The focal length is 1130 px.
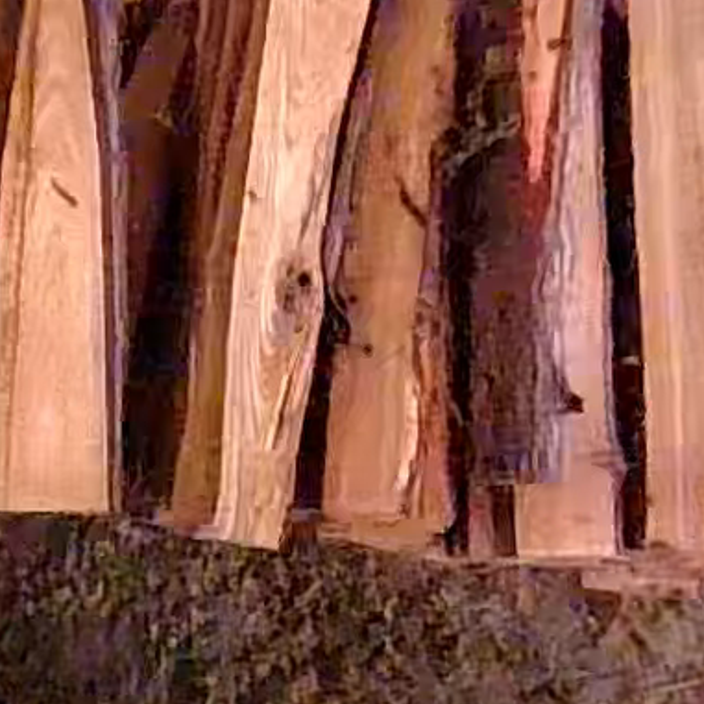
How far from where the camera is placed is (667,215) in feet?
3.00

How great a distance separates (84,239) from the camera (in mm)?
853

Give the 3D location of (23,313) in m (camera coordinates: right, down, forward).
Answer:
(-0.247, -0.029, 0.829)

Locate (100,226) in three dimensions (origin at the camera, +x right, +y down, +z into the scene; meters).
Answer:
(-0.194, -0.096, 0.856)

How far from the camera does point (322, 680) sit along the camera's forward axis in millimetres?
1188

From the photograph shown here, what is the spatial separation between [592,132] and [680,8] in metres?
0.14

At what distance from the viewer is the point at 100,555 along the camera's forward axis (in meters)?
1.18

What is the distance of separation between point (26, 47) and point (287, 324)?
30.4 cm

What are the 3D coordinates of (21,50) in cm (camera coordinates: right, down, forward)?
(-26.3, -23.8, 88.1)

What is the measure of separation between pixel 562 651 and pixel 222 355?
564 mm

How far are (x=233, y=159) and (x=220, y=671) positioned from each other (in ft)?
1.89

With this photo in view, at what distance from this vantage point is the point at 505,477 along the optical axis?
0.85 m

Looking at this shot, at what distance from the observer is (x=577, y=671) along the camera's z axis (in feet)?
3.93

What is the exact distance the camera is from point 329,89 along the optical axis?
2.992ft

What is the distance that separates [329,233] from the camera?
0.89 meters

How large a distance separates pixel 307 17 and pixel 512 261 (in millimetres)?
262

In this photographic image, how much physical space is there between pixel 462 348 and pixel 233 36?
0.32 m

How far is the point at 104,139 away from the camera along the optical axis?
87.4cm
